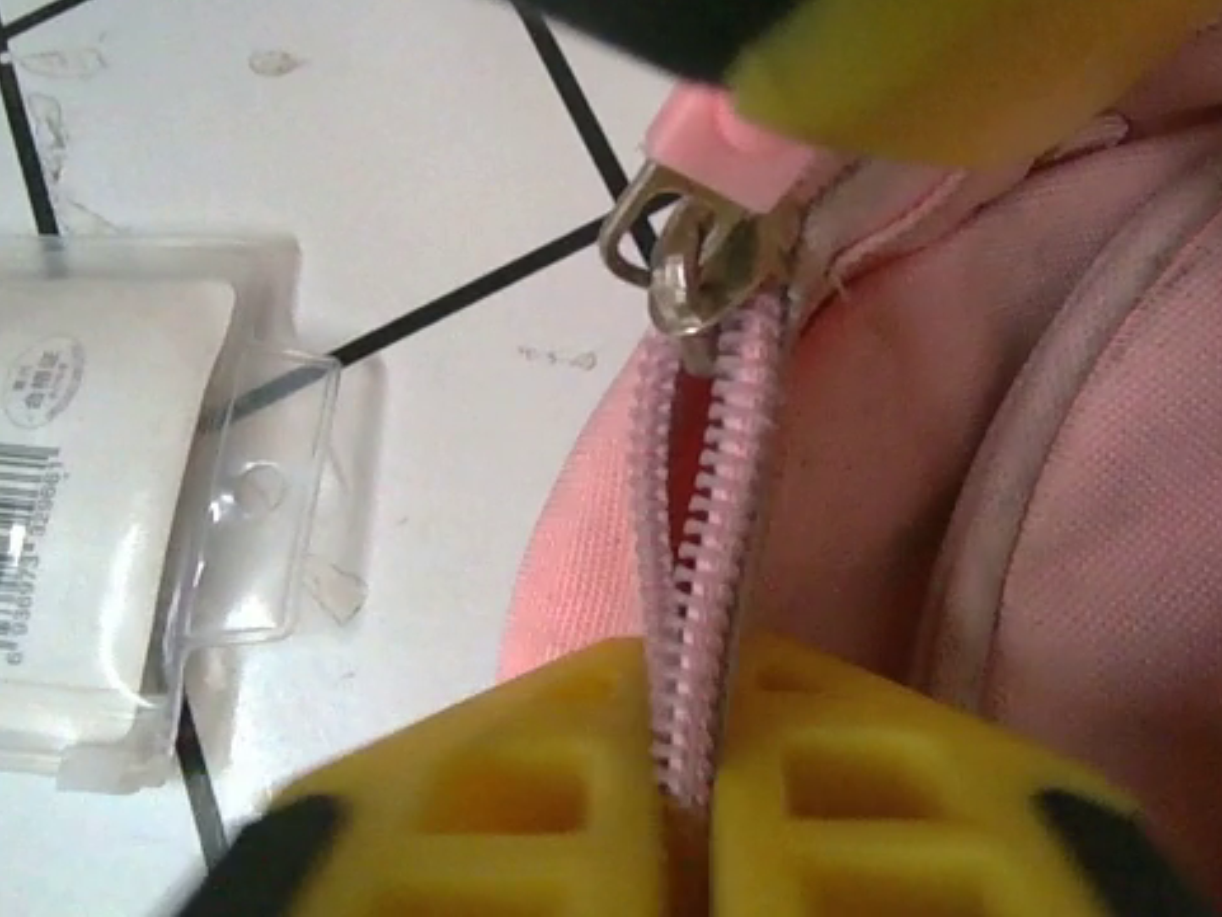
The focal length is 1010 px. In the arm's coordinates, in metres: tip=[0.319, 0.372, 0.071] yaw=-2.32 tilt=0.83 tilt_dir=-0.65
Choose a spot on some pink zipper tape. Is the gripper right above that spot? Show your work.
Pink zipper tape: pixel (697, 537)
Spot straight below the gripper: (721, 689)
Gap right in the image ≈ 0.004 m
Gap up in the image ≈ 0.010 m
Image right, in the arm's axes = (cos(yaw), sin(yaw)) = (cos(-2.32), sin(-2.32)) = (-0.681, -0.732)
Image up, in the arm's axes = (-sin(yaw), cos(yaw)) = (0.732, -0.681)
Move = gap right · image right + gap up · image up = 0.004 · (-0.681, -0.732) + 0.010 · (0.732, -0.681) = (0.005, -0.010) m
Target = tip + move = (0.319, 0.372) + (0.005, -0.010) = (0.324, 0.362) m
Distance to move = √(0.005² + (-0.010)²) = 0.011 m
Lined up (within 0.02 m)? 0.011 < 0.02, so yes
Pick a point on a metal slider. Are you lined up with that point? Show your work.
Metal slider: pixel (697, 245)
Spot straight below the gripper: (721, 689)
Gap right in the image ≈ 0.005 m (measured in the arm's xy plane; from this camera angle, the point appears left of the landing spot)
Gap up in the image ≈ 0.030 m
Image right, in the arm's axes = (cos(yaw), sin(yaw)) = (cos(-2.32), sin(-2.32)) = (-0.681, -0.732)
Image up, in the arm's axes = (-sin(yaw), cos(yaw)) = (0.732, -0.681)
Move = gap right · image right + gap up · image up = 0.005 · (-0.681, -0.732) + 0.030 · (0.732, -0.681) = (0.019, -0.024) m
Target = tip + move = (0.319, 0.372) + (0.019, -0.024) = (0.338, 0.348) m
Distance to move = √(0.019² + (-0.024)²) = 0.031 m
Lined up (within 0.02 m)? 0.031 ≥ 0.02, so no
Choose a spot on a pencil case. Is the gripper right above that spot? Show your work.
Pencil case: pixel (1116, 435)
Spot straight below the gripper: (721, 689)
Gap right in the image ≈ 0.042 m
Gap up in the image ≈ 0.021 m
Image right, in the arm's axes = (cos(yaw), sin(yaw)) = (cos(-2.32), sin(-2.32)) = (-0.681, -0.732)
Image up, in the arm's axes = (-sin(yaw), cos(yaw)) = (0.732, -0.681)
Move = gap right · image right + gap up · image up = 0.042 · (-0.681, -0.732) + 0.021 · (0.732, -0.681) = (-0.013, -0.045) m
Target = tip + move = (0.319, 0.372) + (-0.013, -0.045) = (0.306, 0.327) m
Distance to move = √((-0.013)² + (-0.045)²) = 0.047 m
Lined up (within 0.02 m)? 0.047 ≥ 0.02, so no
